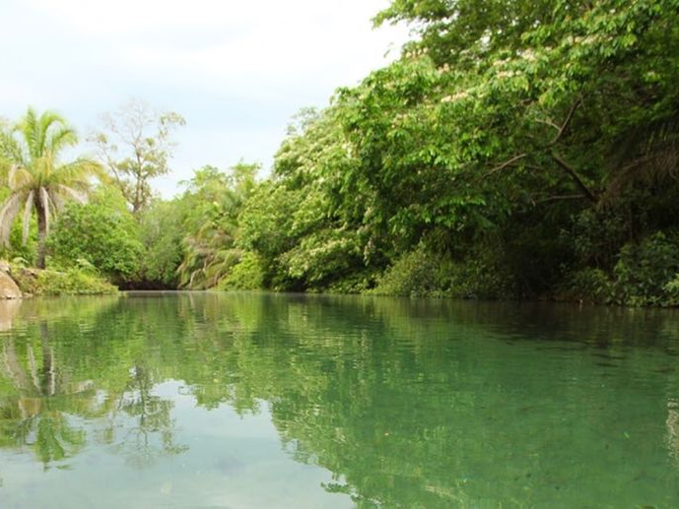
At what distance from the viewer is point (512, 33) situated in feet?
40.8

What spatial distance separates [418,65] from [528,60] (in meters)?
1.49

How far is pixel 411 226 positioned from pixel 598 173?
16.5ft

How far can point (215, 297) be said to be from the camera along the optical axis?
18663 mm

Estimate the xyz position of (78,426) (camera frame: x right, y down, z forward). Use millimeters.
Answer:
(-1130, 751, 2318)

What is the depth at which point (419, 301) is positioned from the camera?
14967 mm

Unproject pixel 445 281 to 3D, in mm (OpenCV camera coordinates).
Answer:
(3047, 792, 17800)

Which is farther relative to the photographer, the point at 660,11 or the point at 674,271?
the point at 674,271

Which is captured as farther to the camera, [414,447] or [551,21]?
[551,21]

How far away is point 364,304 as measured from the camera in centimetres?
1335

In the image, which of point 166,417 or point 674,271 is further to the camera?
point 674,271

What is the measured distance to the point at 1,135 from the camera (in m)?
23.1

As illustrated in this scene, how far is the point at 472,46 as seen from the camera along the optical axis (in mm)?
13283

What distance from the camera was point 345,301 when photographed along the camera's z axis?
49.4 feet

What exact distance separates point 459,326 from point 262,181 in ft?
79.7

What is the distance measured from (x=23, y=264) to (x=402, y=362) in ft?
65.3

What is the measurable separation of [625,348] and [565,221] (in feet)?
30.5

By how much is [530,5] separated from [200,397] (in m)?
11.1

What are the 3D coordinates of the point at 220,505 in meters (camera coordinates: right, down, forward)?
(-0.36, 0.75, 1.65)

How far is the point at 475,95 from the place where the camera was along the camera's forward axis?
863 centimetres

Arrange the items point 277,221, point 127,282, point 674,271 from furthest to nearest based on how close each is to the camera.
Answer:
point 127,282 > point 277,221 > point 674,271

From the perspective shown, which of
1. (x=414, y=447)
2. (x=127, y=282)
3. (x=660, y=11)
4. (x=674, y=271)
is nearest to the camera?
(x=414, y=447)

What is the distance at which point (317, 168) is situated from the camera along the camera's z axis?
11.3 m
